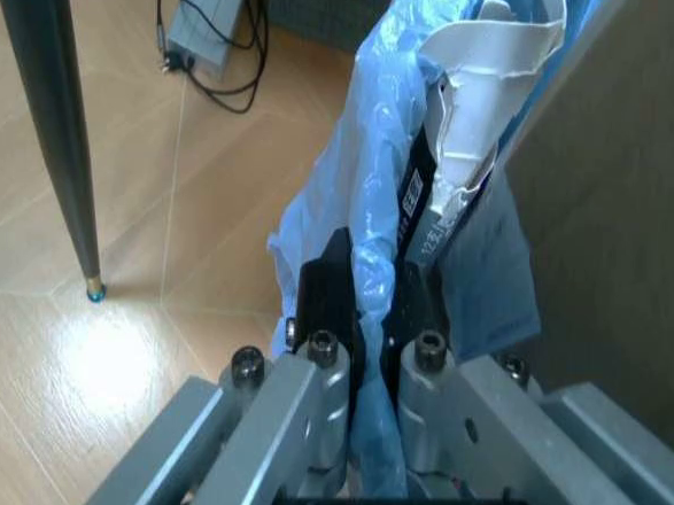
Query: Compared with the point at x=309, y=85, is the point at x=186, y=358 farther from the camera?
A: Yes
B: No
Result: B
Query: If you measured from the camera, would the point at x=40, y=13 or the point at x=146, y=363 be closer?
A: the point at x=40, y=13
B: the point at x=146, y=363
Result: A
Query: Estimate the camera's range to the point at x=187, y=147.
A: 863 millimetres
B: 223 millimetres
C: 439 millimetres
D: 114 millimetres
Result: A
Query: Give me the direct distance from the point at x=286, y=188 to the point at x=186, y=358.
A: 179 millimetres
B: 379 millimetres
Result: B
Query: Estimate the distance that separates the point at x=309, y=85 and the point at x=111, y=15.
A: 2087 millimetres
B: 4279 millimetres
C: 496 millimetres
D: 1018 millimetres
Result: C
Query: Give me the range from the camera to the point at x=286, y=188.
A: 97 millimetres
B: 438 millimetres
C: 207 millimetres
D: 930 millimetres
Result: D
Query: Give me the depth of the point at x=111, y=15.
A: 871 millimetres
B: 1849 millimetres
Result: A
